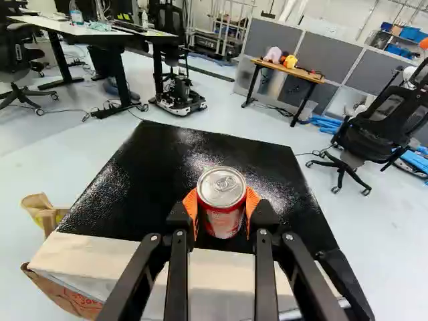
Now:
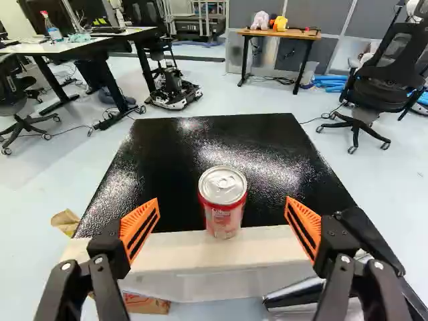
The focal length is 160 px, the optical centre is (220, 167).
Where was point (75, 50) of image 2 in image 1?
[93, 37]
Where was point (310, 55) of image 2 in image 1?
[312, 95]
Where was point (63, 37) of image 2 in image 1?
[84, 21]
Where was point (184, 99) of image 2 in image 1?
[188, 108]
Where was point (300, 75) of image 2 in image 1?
[299, 111]
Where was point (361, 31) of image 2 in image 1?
[360, 85]
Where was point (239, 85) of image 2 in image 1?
[242, 106]
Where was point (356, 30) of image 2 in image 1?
[356, 82]
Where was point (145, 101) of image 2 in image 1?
[149, 101]
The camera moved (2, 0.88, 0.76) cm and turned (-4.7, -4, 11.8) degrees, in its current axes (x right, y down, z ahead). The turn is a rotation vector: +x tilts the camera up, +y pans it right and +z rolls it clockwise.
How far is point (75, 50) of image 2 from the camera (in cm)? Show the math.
In image 1: (93, 37)
Lens distortion: too large to triangulate
Depth ≈ 118.6 cm
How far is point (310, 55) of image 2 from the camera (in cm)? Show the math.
In image 1: (312, 95)
Lens distortion: small
Corrected for the turn = (312, 95) rotated by (4.7, 4, -11.8) degrees = (312, 55)
Disparity in x = 312 - 310 = 2 px, too small to triangulate
Depth ≈ 247.2 cm
